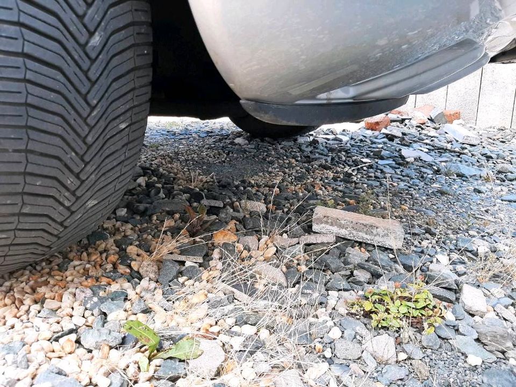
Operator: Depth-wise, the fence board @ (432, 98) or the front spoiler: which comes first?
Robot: the front spoiler
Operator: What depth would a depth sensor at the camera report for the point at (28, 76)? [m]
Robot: about 0.912 meters
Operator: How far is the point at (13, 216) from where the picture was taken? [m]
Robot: about 0.967 meters
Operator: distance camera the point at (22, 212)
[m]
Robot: about 0.971 meters
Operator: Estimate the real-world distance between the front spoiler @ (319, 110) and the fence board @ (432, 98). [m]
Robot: about 2.039 meters
